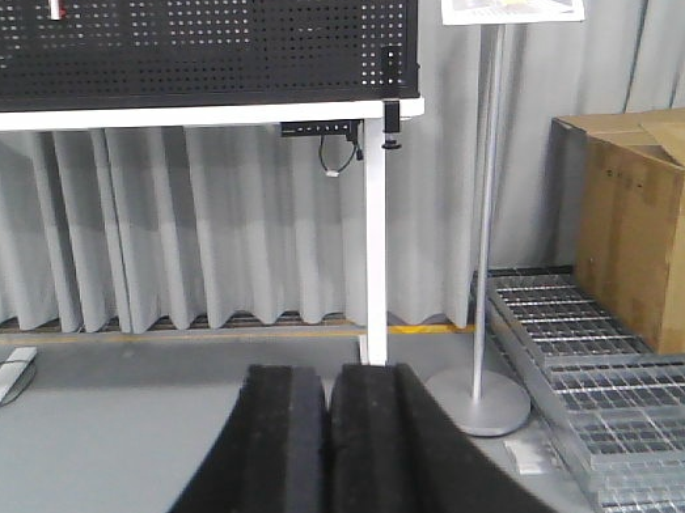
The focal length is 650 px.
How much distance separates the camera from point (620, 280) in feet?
5.465

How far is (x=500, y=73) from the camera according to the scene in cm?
141.7

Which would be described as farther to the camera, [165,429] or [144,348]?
[144,348]

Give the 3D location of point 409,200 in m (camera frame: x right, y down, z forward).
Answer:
(0.201, -0.169, 1.966)

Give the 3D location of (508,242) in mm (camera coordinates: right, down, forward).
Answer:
(557, -47, 2199)

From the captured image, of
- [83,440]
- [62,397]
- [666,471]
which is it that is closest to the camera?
[666,471]

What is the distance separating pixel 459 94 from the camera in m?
1.852

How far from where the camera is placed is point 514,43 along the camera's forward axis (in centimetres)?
189.7

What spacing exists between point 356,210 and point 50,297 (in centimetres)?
103.1

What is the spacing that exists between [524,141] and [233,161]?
905 mm

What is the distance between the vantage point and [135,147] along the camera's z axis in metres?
1.864

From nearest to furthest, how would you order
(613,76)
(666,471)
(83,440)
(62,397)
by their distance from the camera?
(666,471), (83,440), (62,397), (613,76)

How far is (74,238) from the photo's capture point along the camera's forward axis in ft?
6.364

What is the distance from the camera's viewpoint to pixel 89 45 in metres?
1.121

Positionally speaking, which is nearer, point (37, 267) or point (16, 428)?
point (16, 428)

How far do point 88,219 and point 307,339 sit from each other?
2.505 feet

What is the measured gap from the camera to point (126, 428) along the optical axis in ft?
5.430

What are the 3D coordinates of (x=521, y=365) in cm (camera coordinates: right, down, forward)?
(47.5, 29.0, 175.1)

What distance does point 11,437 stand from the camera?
1.630 meters

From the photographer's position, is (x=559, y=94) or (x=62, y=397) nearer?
(x=62, y=397)

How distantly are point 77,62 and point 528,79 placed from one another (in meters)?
1.330

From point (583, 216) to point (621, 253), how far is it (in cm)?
22.7

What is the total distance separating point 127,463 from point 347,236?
35.07 inches
